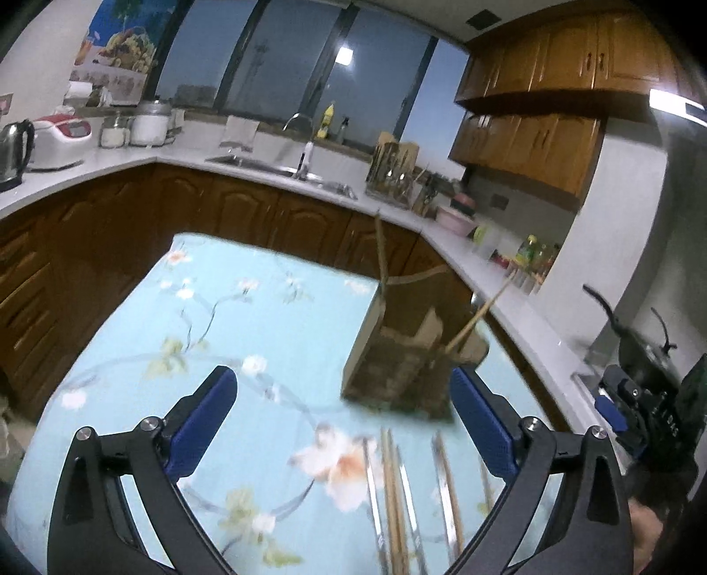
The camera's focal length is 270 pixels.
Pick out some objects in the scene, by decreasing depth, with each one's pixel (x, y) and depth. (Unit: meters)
- silver faucet: [302, 170]; 1.520 m
- yellow dish soap bottle: [322, 133]; 1.517 m
- metal kitchen sink: [337, 188]; 1.468 m
- white container: [489, 240]; 1.215 m
- white container: [148, 130]; 1.102 m
- brown utensil holder: [399, 359]; 0.292 m

